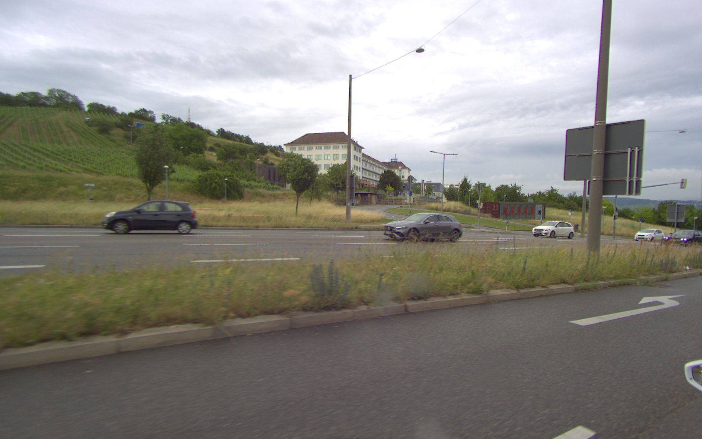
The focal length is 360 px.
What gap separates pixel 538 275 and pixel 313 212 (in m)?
29.6

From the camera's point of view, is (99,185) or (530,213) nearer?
(99,185)

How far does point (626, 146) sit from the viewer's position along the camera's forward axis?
11.8 meters

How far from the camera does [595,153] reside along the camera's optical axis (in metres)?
12.1

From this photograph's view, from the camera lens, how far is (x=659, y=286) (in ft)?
29.5

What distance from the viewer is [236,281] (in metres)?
5.74

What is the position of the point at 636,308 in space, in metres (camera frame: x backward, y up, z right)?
(-6.61, -1.51, 5.19)

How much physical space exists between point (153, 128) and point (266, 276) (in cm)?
2959

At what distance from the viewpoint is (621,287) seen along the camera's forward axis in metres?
8.80

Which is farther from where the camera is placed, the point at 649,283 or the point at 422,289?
the point at 649,283

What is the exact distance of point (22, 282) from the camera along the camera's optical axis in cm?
487

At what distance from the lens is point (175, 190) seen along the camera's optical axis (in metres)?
52.5

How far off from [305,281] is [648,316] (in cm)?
575

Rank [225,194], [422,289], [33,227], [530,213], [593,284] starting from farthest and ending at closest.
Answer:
[530,213]
[225,194]
[33,227]
[593,284]
[422,289]

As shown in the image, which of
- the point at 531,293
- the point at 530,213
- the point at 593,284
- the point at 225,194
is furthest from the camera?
the point at 530,213

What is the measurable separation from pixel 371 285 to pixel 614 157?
394 inches

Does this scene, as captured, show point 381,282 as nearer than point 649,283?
Yes

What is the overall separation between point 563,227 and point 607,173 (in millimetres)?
24533

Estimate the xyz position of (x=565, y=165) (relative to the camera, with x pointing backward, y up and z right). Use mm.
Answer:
(-13142, 1988, 7745)

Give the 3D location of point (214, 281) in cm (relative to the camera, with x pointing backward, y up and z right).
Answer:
(-557, -88, -215)

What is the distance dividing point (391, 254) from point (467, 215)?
161 ft

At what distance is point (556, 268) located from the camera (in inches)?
358

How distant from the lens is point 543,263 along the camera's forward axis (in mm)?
8498
